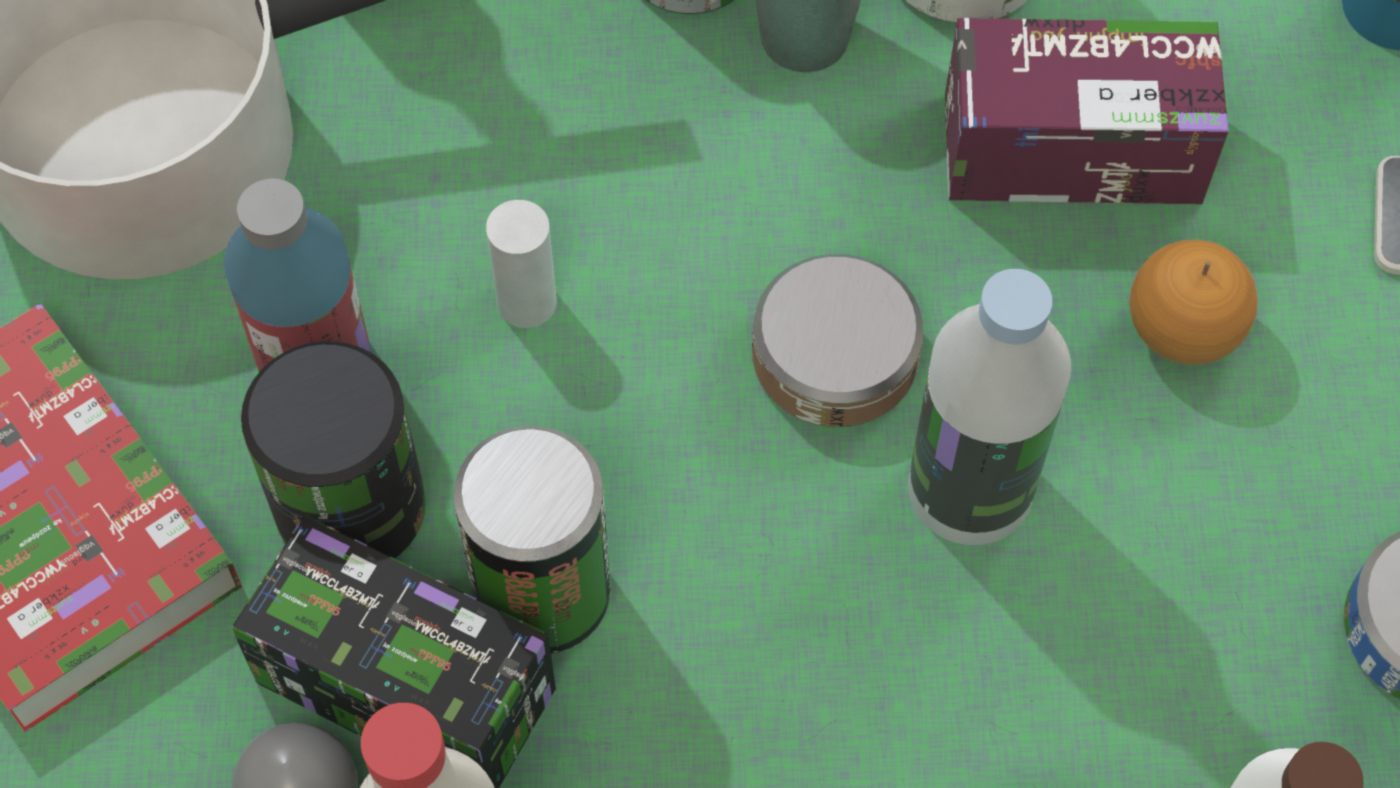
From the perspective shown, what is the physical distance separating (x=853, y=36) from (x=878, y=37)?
0.014 m

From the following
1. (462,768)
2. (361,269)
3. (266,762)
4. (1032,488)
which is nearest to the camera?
(462,768)

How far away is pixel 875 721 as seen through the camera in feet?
3.752

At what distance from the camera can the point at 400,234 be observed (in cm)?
126.5

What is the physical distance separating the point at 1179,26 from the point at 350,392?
469 millimetres

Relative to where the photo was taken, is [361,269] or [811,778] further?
[361,269]

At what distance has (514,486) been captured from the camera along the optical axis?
1064mm

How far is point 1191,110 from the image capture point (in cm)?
121.7

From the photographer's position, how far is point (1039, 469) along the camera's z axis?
1.139 meters

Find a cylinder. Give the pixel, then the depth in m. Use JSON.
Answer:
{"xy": [522, 263], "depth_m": 1.182}

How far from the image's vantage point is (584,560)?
1.079 m

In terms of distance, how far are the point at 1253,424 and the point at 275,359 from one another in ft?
1.598

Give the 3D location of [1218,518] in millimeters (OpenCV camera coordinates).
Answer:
(256, 62, 1193)

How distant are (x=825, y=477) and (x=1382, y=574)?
0.888ft

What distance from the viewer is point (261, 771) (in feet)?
3.526

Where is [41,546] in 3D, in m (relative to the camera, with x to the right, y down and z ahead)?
(-0.314, 0.073, 1.150)

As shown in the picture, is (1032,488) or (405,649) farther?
(1032,488)

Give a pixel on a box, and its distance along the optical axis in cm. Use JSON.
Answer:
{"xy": [393, 646], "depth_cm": 108.2}

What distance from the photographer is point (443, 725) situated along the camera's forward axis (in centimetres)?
106.5
